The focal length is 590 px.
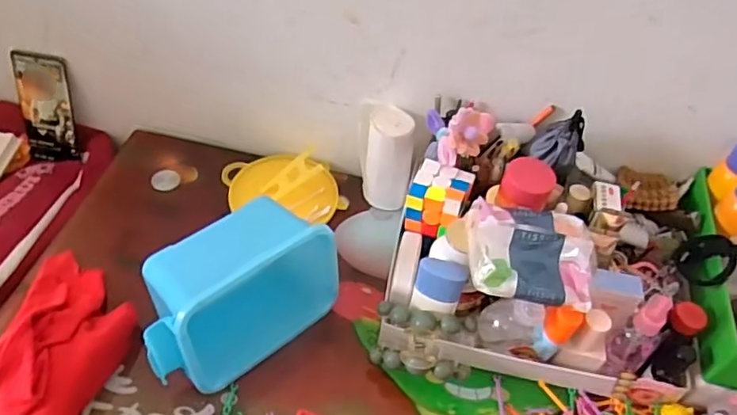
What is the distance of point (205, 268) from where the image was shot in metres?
0.518

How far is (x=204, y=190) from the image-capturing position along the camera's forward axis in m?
0.733

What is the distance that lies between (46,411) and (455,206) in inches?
15.91

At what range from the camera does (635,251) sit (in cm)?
62.3

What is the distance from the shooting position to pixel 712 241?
0.574m

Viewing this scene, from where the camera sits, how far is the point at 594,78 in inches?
24.20

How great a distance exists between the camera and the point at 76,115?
0.780 metres

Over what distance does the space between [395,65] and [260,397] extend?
0.368 metres

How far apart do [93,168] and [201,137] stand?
15.0 cm

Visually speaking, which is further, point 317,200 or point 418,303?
point 317,200

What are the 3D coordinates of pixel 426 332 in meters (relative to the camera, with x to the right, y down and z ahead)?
(0.054, 0.116, 0.547)

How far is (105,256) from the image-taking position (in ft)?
2.144

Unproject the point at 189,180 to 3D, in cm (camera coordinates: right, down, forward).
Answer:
(-22.4, -3.4, 73.9)

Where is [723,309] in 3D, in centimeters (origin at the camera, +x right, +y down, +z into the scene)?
(32.4, 9.3, 53.9)

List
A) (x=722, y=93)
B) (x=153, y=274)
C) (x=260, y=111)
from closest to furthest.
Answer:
1. (x=153, y=274)
2. (x=722, y=93)
3. (x=260, y=111)

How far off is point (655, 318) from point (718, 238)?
0.125 meters

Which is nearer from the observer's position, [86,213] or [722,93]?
[722,93]

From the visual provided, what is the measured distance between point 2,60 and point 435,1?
562 millimetres

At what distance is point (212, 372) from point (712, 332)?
1.522 ft

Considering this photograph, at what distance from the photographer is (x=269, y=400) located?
0.564m

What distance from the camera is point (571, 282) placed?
51.7cm

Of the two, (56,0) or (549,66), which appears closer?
(549,66)

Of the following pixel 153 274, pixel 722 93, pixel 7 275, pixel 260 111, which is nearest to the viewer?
pixel 153 274
